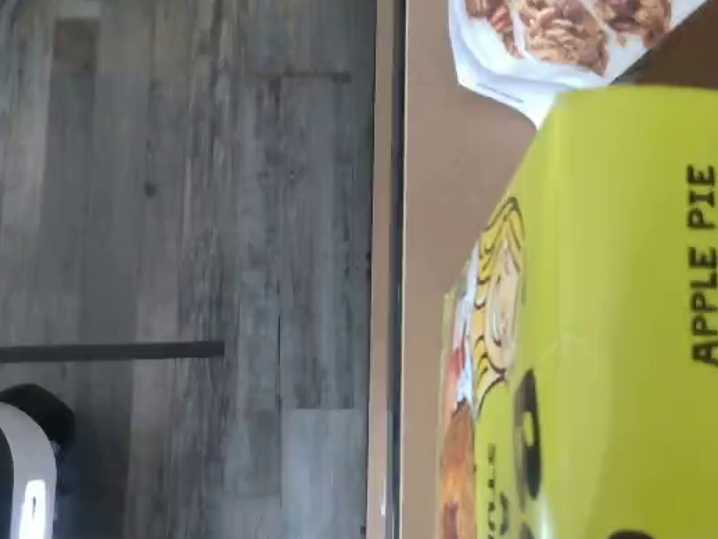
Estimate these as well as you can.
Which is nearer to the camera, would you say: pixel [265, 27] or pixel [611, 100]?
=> It looks like pixel [611, 100] is nearer.
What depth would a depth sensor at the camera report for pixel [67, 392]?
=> Looks like 974 millimeters.
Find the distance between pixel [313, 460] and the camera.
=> The depth is 955 millimeters.
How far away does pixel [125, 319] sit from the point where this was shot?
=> 994 millimeters, roughly.
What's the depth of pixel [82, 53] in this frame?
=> About 1077 millimeters.
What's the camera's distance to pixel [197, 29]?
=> Maybe 1085 millimeters.
